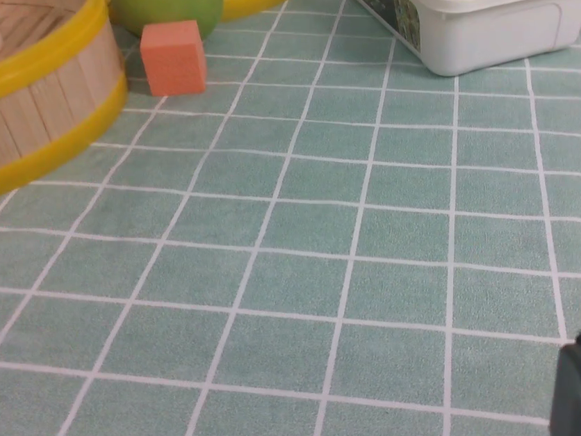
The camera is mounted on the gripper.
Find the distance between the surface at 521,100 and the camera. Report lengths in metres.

about 0.410 m

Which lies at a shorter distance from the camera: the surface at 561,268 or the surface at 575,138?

the surface at 561,268

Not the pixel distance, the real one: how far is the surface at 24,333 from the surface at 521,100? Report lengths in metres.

about 0.322 m

